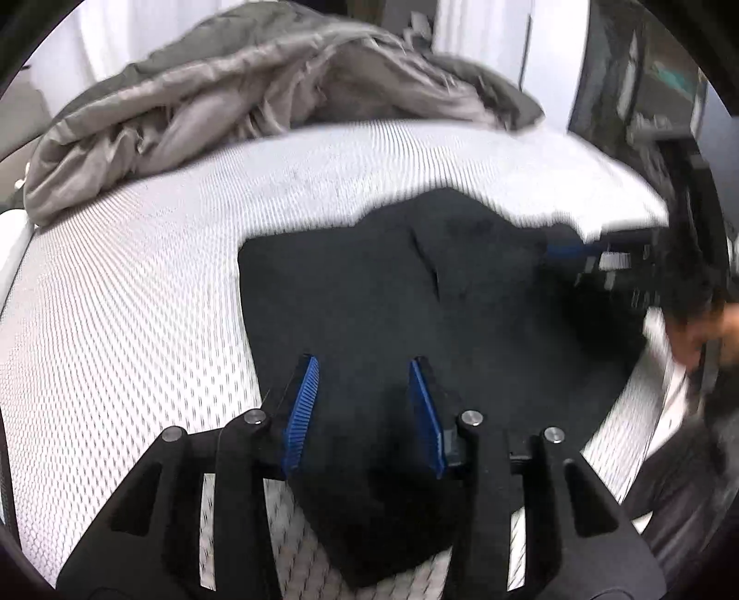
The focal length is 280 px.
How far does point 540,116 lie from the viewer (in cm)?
59.4

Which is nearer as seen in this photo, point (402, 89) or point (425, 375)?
point (425, 375)

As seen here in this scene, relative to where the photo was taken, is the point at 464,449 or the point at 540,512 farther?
the point at 464,449

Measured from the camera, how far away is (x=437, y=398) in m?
0.092

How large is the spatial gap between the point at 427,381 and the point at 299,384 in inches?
1.86

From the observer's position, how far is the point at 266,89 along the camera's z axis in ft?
1.471

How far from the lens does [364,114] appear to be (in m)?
0.572

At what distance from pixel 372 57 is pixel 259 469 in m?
0.668

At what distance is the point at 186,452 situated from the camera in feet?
0.205

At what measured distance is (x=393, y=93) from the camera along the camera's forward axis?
0.537 m

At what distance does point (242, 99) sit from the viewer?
44.4 centimetres

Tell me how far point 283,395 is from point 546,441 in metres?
0.088

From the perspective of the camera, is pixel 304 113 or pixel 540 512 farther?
pixel 304 113

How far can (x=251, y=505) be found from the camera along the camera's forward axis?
0.154ft

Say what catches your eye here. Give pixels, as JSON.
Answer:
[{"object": "pants", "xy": [415, 295]}, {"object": "white textured mattress", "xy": [115, 300]}]

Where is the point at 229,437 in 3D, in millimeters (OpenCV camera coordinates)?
(-38, 39, 67)

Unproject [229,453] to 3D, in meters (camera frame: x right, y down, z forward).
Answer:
(-0.035, 0.041, 0.061)

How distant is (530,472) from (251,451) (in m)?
0.080
